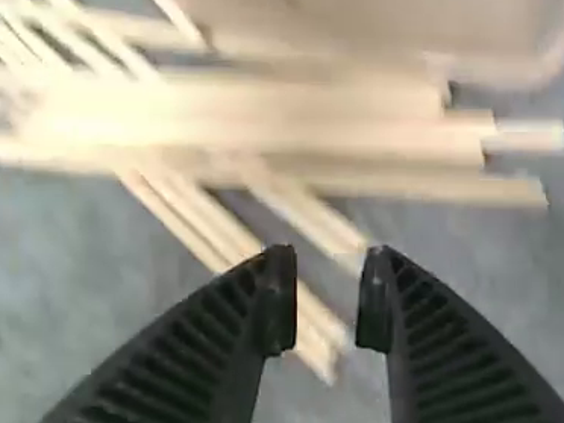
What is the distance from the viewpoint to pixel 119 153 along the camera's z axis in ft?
0.849

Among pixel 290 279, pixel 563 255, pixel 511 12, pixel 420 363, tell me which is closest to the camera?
pixel 420 363

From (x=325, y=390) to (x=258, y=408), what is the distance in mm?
22

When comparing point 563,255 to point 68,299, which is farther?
point 68,299

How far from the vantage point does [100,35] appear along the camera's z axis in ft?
0.940

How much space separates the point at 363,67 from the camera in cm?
23.7

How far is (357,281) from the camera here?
223 millimetres

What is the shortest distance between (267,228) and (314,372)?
5.1cm

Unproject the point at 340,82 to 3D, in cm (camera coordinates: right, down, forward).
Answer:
(2.1, -4.6, 24.0)

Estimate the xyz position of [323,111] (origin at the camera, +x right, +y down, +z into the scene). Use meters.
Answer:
(0.014, -0.035, 0.237)

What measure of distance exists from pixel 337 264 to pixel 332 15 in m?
0.081

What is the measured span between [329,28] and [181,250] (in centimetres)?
9.4

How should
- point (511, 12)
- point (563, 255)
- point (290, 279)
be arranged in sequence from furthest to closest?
point (563, 255) → point (511, 12) → point (290, 279)

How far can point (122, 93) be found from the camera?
27.0cm

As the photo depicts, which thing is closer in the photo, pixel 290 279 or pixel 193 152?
pixel 290 279

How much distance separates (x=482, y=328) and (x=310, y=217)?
0.127m

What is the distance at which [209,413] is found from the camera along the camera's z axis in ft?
0.307

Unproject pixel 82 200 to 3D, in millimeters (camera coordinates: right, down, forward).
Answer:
(-75, -4, 268)

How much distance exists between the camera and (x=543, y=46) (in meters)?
0.202

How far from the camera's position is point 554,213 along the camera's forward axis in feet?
0.682

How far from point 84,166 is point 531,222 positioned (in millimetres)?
164

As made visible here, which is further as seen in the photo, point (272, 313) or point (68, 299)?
point (68, 299)

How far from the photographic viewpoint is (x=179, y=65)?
0.882 ft
